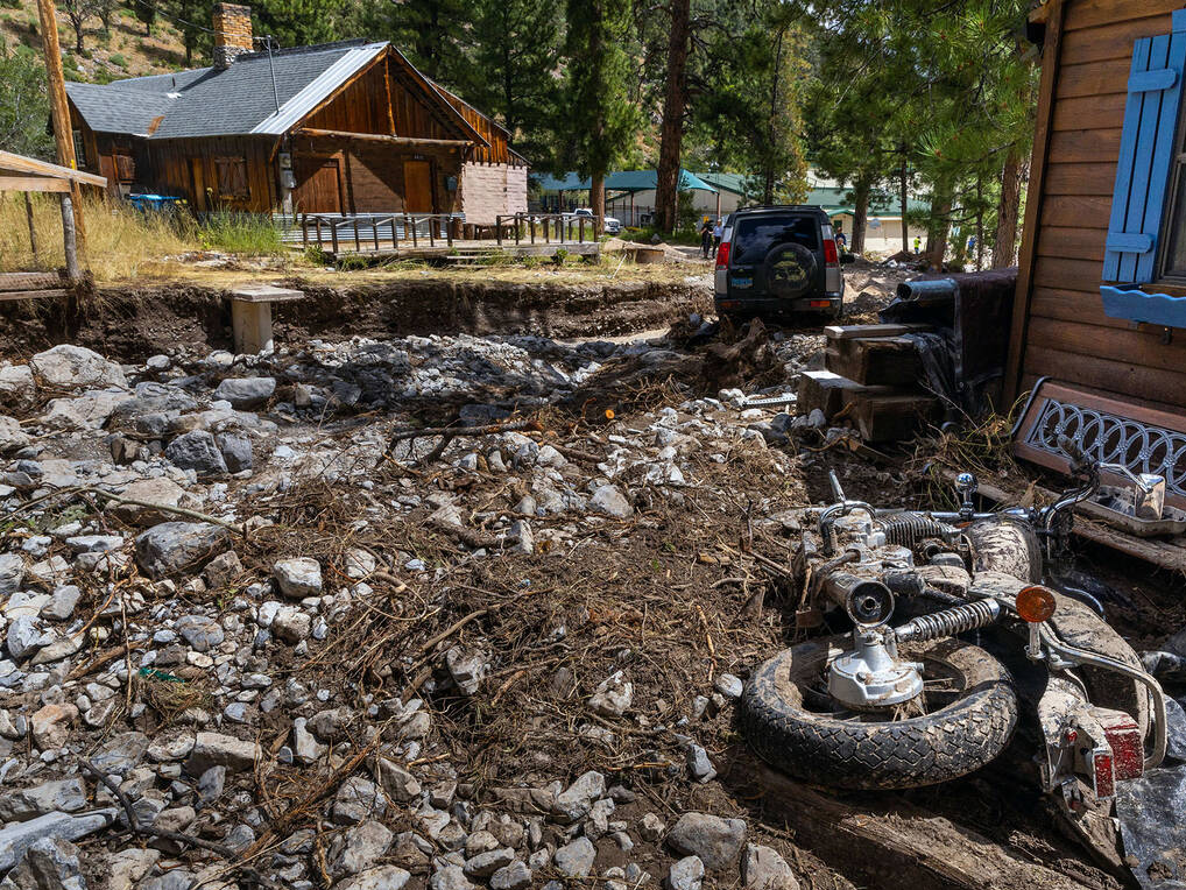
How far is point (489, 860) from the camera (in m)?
3.092
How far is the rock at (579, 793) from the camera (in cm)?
334.4
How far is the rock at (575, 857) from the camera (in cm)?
310.0
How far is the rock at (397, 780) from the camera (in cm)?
348.4
